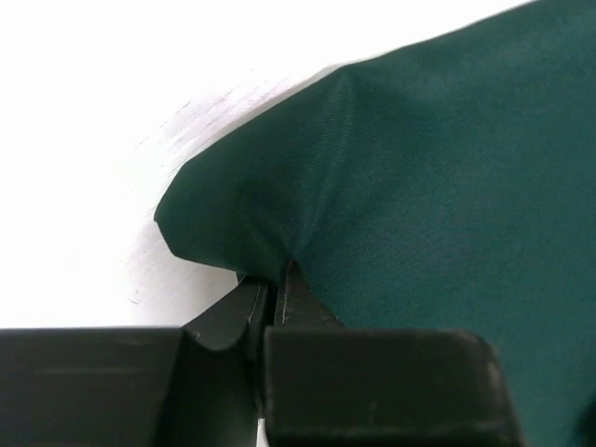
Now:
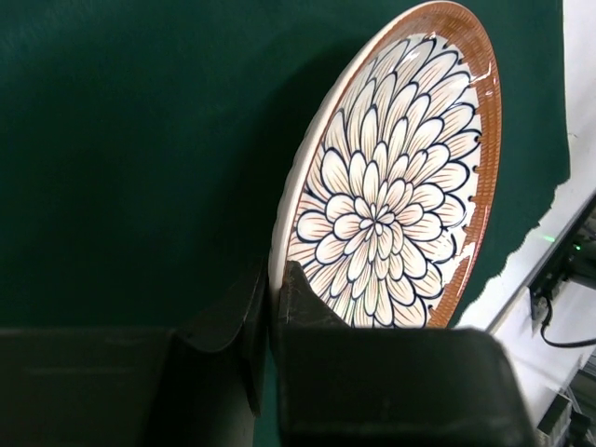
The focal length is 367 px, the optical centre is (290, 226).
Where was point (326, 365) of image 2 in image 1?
on the gripper
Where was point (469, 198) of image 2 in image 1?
out of view
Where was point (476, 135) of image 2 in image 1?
out of view
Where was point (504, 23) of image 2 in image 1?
out of view
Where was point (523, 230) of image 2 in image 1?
out of view
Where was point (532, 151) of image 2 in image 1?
out of view
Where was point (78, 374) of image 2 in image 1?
on the gripper
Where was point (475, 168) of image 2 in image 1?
out of view
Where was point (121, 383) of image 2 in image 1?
on the gripper
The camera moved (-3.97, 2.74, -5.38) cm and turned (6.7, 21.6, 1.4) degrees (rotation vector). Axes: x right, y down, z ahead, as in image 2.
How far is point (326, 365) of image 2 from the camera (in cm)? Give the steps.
In image 1: it moves with the camera, so can't triangulate
Estimated depth: about 3.1 cm
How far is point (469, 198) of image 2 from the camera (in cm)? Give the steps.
In image 1: out of view, so can't triangulate
Estimated depth: about 24.5 cm
